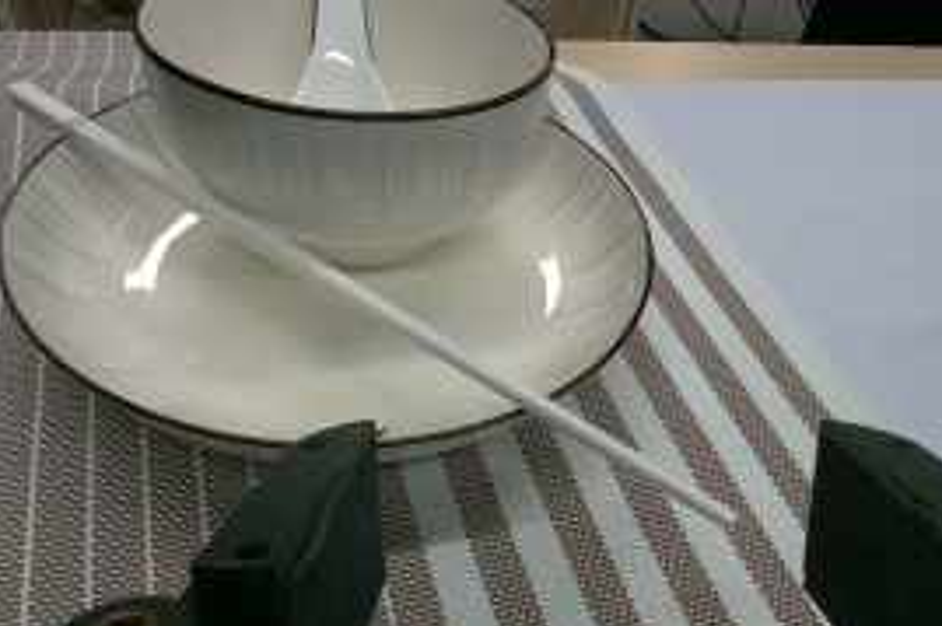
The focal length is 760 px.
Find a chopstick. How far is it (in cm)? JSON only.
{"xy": [33, 99], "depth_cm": 22.4}
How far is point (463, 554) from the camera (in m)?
0.189
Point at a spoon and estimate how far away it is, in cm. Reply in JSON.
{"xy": [341, 85], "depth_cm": 24.0}
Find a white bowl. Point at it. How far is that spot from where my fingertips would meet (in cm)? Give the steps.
Where the fingertips would meet: pixel (598, 471), depth ~ 11.4 cm
White bowl: pixel (372, 183), depth ~ 18.9 cm
Ahead = object depth - fingertip depth = 18.9 - 11.4 = 7.5 cm
Right of the fingertips ~ -5.0 cm
Down from the fingertips ~ -6.7 cm
Straight-line distance = sqrt(ahead**2 + right**2 + down**2) = sqrt(7.5**2 + (-5.0)**2 + (-6.7)**2) = 11.2 cm
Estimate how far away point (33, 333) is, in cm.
17.4
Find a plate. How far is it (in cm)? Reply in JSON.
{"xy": [194, 330], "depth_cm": 22.0}
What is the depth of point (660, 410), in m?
0.231
